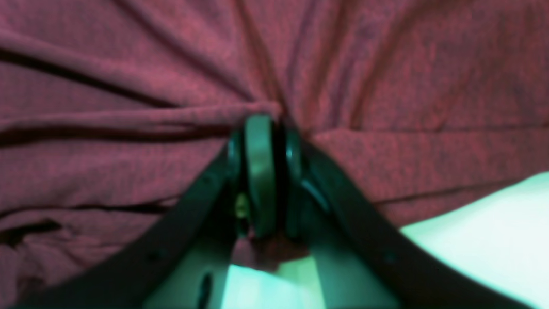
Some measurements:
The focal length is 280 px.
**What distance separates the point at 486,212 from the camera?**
From the viewpoint of this photo, the point at 486,212 is 0.122 m away.

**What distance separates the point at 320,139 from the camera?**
From the viewpoint of this photo, the point at 320,139 is 0.122 m away.

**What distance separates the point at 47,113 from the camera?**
From the viewpoint of this photo, the point at 47,113 is 0.138 m away.

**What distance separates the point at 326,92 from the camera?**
From the viewpoint of this photo, the point at 326,92 is 0.125 m away.

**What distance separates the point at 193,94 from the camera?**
From the viewpoint of this photo, the point at 193,94 is 0.129 m away.

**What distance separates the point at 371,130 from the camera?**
From the viewpoint of this photo, the point at 371,130 is 0.123 m away.

